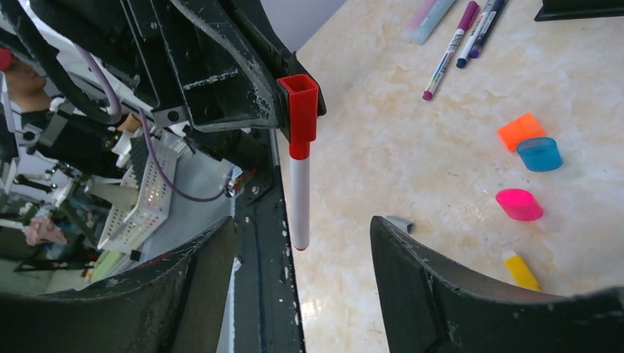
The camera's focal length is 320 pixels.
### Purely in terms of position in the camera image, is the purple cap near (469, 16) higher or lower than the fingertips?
higher

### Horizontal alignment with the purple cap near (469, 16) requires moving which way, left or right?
right

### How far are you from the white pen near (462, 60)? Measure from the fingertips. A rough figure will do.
33 centimeters

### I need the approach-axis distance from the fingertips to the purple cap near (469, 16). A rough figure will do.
33 centimeters

